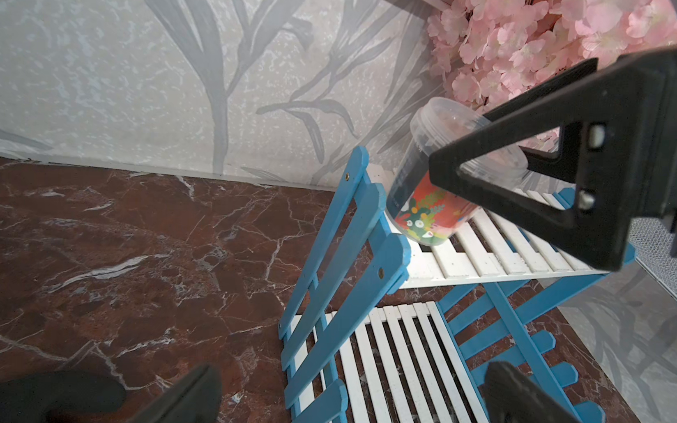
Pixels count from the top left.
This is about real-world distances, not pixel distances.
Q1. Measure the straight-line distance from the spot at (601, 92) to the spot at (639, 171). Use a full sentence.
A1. The spot at (639, 171) lies at a distance from the spot at (601, 92) of about 2.7 centimeters.

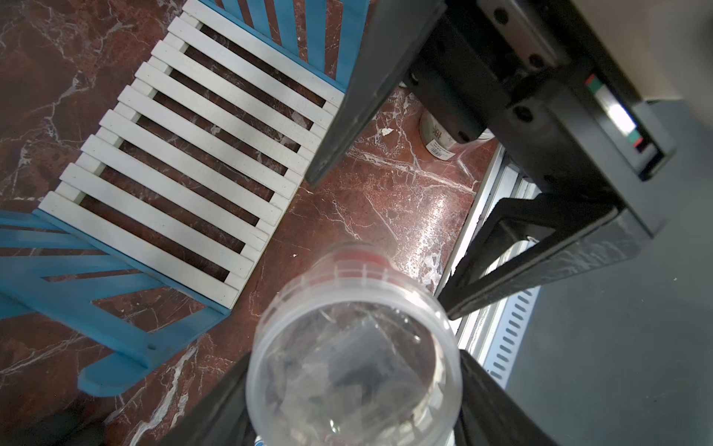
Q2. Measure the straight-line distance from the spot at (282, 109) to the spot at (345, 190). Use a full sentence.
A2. The spot at (345, 190) lies at a distance from the spot at (282, 109) of about 12.2 centimeters.

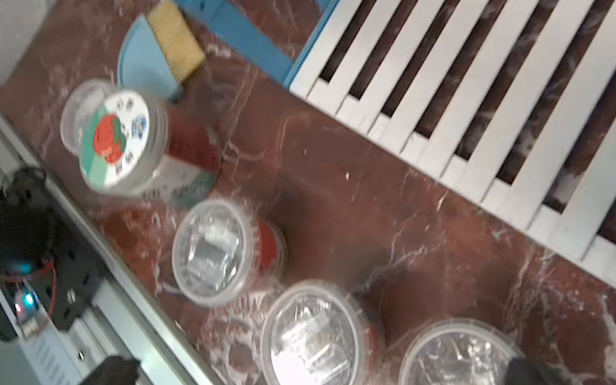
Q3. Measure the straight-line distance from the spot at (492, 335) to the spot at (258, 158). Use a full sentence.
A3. The spot at (258, 158) lies at a distance from the spot at (492, 335) of about 23.5 centimeters.

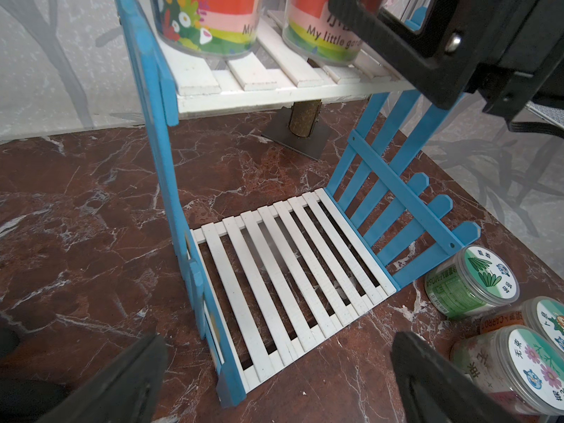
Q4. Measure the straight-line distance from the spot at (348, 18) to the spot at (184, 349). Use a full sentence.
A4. The spot at (184, 349) lies at a distance from the spot at (348, 18) of about 33.1 centimeters.

